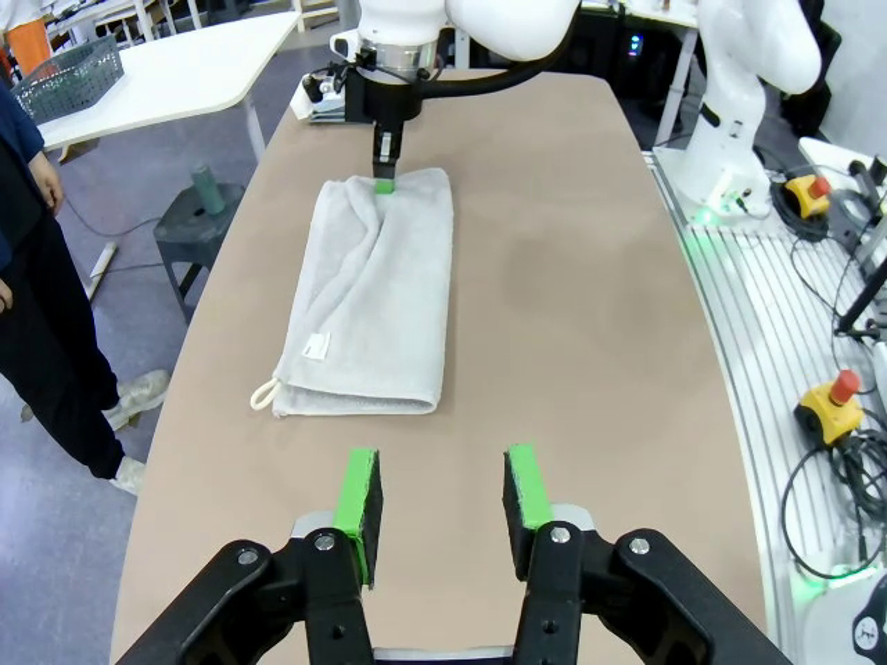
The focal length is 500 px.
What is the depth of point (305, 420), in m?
0.47
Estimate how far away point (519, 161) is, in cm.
69.7
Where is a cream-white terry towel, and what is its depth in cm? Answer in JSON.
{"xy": [365, 345], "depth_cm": 51.6}
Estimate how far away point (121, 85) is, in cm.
102.0
